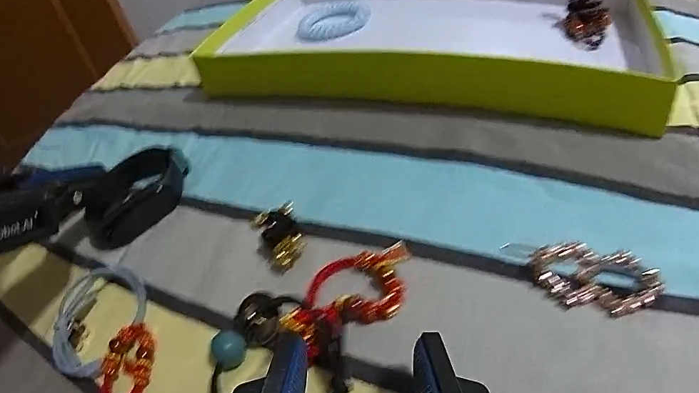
To move the rose-gold clip farther from the middle of the picture, which way would it have to go, left or right? Format: JSON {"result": "right"}
If this image were split down the middle into two tiles, which tile would lack the rose-gold clip, left or right? Format: JSON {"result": "left"}
For someone standing across from the camera and looking straight back at it, is the black wristband to the left or right of the gold-black charm? Format: JSON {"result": "right"}
If you read the photo like a line of Hebrew text, does the black wristband come after or before the middle? Format: JSON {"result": "after"}
Suppose the photo is turned upside down. Does the black wristband end up nearer the bottom than the rose-gold clip? Format: JSON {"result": "yes"}
Reading the image from its top edge downward, does the teal bead near (228, 350) come after the black wristband? Format: JSON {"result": "yes"}
